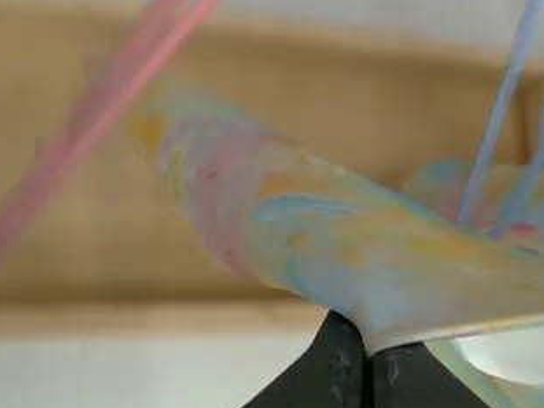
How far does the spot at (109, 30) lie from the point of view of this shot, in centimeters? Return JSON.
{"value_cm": 57.4}
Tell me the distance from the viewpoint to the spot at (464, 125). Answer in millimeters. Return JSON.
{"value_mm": 627}
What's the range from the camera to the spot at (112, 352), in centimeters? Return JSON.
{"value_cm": 50.3}
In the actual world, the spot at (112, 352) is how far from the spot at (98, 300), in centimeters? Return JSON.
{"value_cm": 3.8}
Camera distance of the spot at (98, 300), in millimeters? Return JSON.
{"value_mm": 511}
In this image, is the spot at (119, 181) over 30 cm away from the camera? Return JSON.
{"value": true}
